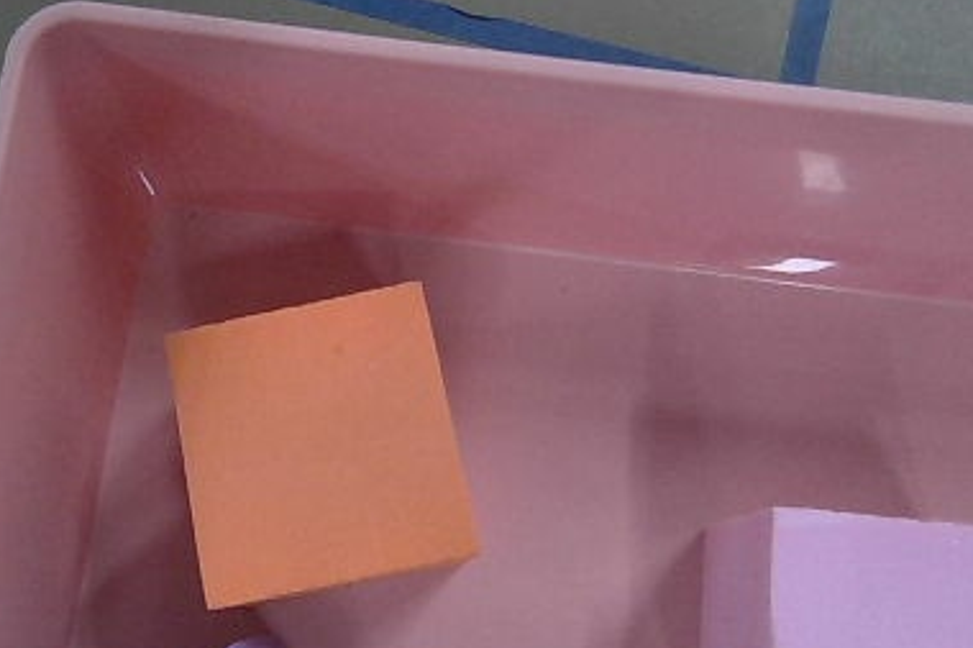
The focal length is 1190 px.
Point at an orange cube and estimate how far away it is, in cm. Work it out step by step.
Position in the image: (323, 472)
Endpoints: (290, 309), (344, 583)
Apparent size = sqrt((344 - 290)^2 + (583 - 309)^2) = 279 px
True size: about 6.3 cm
Depth = focal length * true size / apparent size = 1190 * 6.3 / 279 = 26.9 cm
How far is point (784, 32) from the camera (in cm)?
34.9
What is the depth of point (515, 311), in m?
0.33
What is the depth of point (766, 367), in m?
0.33
